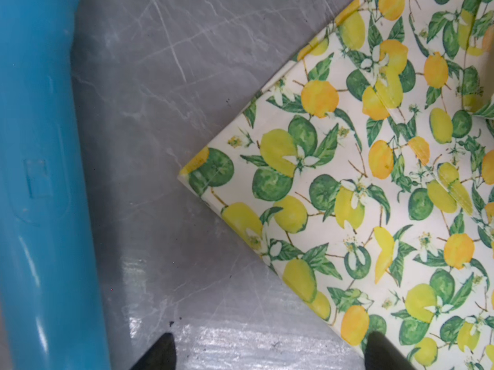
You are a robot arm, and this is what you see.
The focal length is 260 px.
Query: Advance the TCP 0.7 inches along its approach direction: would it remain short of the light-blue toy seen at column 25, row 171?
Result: Yes
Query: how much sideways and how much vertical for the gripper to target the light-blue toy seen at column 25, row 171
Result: Left by 3.6 inches / up by 2.1 inches
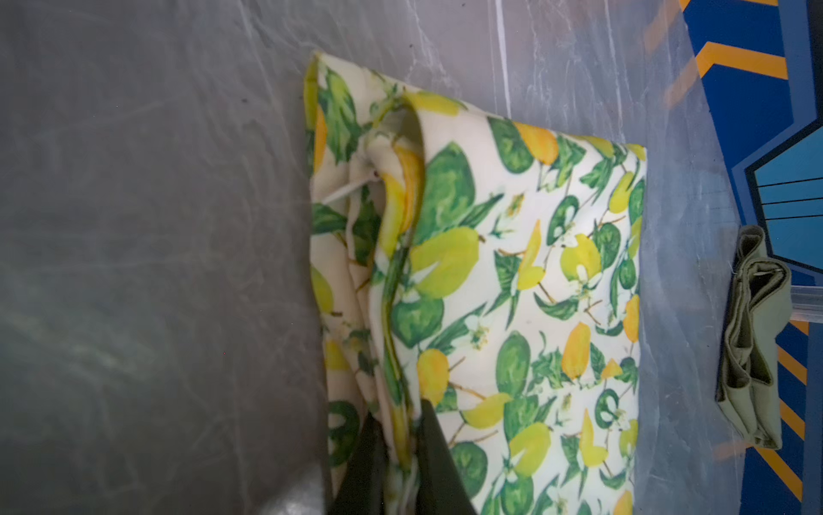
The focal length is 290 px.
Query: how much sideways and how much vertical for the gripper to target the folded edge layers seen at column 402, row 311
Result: Left by 0.0 inches / up by 1.5 inches
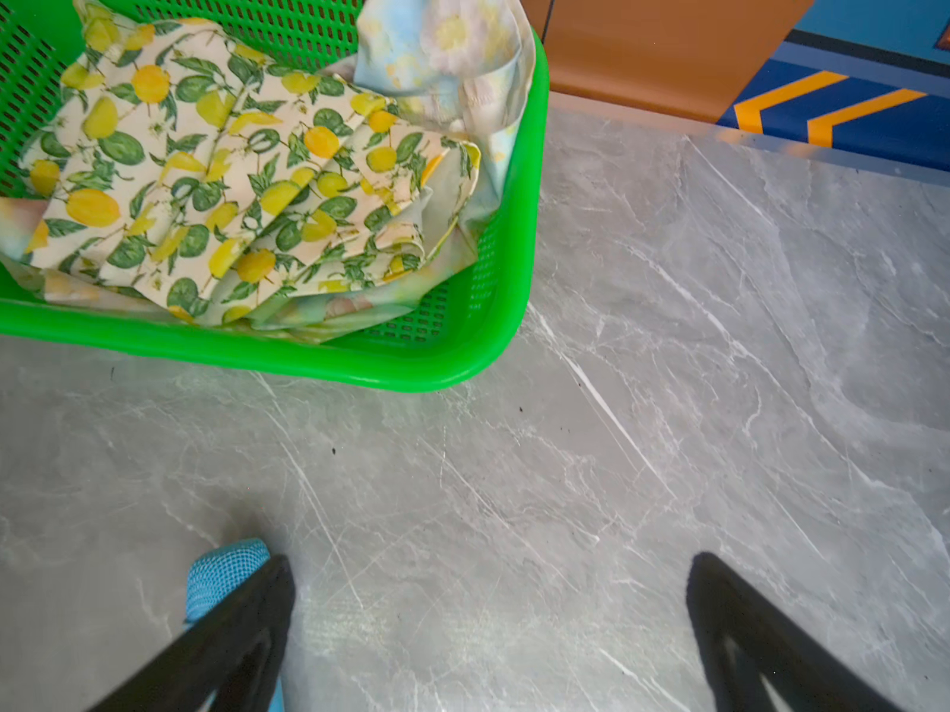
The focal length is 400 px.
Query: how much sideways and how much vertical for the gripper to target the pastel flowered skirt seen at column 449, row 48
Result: Left by 1.2 inches / up by 5.5 inches
